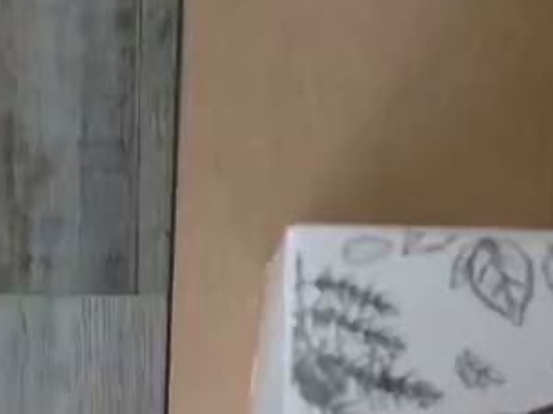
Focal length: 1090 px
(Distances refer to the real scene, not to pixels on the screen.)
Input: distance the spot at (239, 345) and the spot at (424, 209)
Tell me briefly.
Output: Approximately 6.4 cm.
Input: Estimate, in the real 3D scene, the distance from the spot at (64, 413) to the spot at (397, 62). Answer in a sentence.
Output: It comes to 16.5 cm.
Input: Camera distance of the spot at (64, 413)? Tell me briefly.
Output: Around 37.1 cm.
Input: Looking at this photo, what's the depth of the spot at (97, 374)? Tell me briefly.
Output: Depth: 37.2 cm.
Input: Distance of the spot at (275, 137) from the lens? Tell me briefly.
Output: 30.7 cm or so.
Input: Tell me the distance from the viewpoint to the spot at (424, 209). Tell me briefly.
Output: Looks like 30.7 cm.
